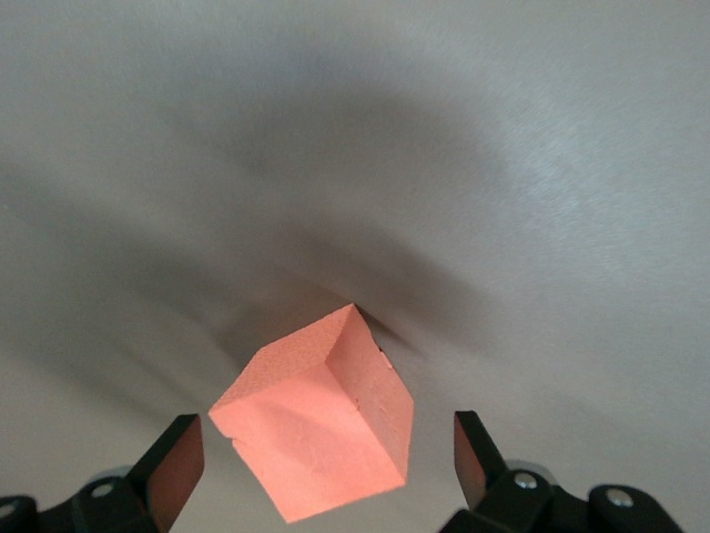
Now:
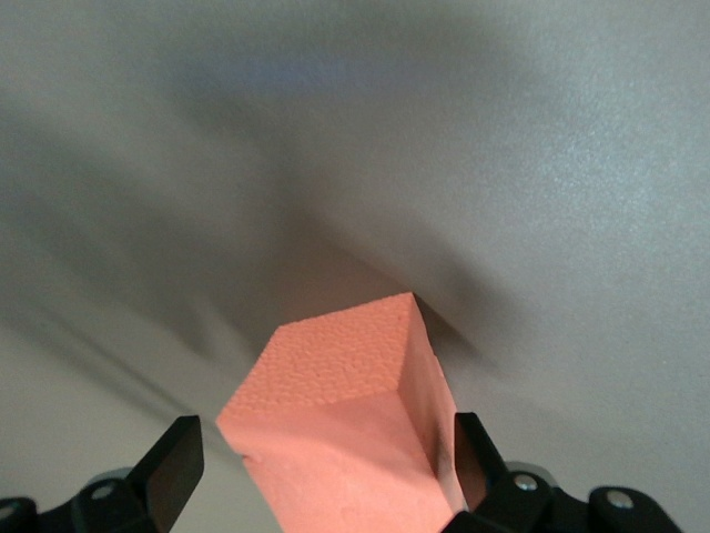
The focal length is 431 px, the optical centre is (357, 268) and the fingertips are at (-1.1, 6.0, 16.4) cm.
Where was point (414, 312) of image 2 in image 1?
[354, 317]
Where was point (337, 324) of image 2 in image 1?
[299, 336]
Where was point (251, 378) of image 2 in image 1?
[236, 382]
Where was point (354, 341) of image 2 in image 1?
[307, 343]
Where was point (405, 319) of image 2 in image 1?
[343, 321]
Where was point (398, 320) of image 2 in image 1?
[339, 322]
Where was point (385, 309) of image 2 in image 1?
[333, 318]
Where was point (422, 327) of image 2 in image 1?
[365, 328]
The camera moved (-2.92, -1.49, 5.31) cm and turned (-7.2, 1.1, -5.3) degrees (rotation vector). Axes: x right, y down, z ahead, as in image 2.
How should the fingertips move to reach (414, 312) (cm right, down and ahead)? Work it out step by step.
In image 1: (354, 317)
Lens distortion: small
With the camera's turn undone = (354, 317) rotated by (7.2, -1.1, 5.3) degrees = (344, 262)
Shift in x = 344 - 414 = -70 px
Pixels from centre = 344 - 357 = -13 px
Depth = (focal length · move right - pixels from centre · move ahead) / shift = (431 · (-2.92) - (-13) · 5.31) / (-70) = (-1258.52 - (-69.03)) / (-70) = -1189.49 / (-70) = 17.0 cm
Right of the camera = (x - centre x) · depth / focal length = (414 - 357) · 17.0 / 431 = 2.2 cm
Down from the camera = (y - centre y) · depth / focal length = (312 - 268) · 17.0 / 431 = 1.7 cm
Offset = (right, down, depth) - fingertips = (2.2, 1.7, 17.0) - (-1.1, 6.0, 16.4) = (3.3, -4.3, 0.6) cm
Between the fingers? no
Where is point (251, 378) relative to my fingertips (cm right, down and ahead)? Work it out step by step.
In image 1: (236, 382)
Lens distortion: small
With the camera's turn undone = (236, 382) rotated by (7.2, -1.1, 5.3) degrees = (223, 314)
Shift in y = 314 - 378 = -64 px
Pixels from centre = 314 - 268 = 46 px
Depth = (focal length · move down - pixels from centre · move ahead) / shift = (431 · (-1.49) - 46 · 5.31) / (-64) = (-642.19 - 244.26) / (-64) = -886.45 / (-64) = 13.9 cm
Right of the camera = (x - centre x) · depth / focal length = (251 - 357) · 13.9 / 431 = -3.4 cm
Down from the camera = (y - centre y) · depth / focal length = (378 - 268) · 13.9 / 431 = 3.5 cm
Offset = (right, down, depth) - fingertips = (-3.4, 3.5, 13.9) - (-1.1, 6.0, 16.4) = (-2.3, -2.5, -2.5) cm
Between the fingers? no
